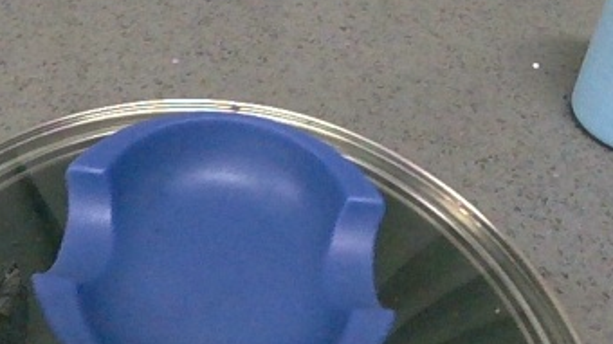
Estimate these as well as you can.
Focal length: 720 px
[request] If I wanted my jaws lined up with the lid knob, how far would I slide sideways?
[reply] 18 mm to the left
[request] Compute the distance along the gripper's forward axis from the finger tips to the lid knob.
[reply] 17 mm
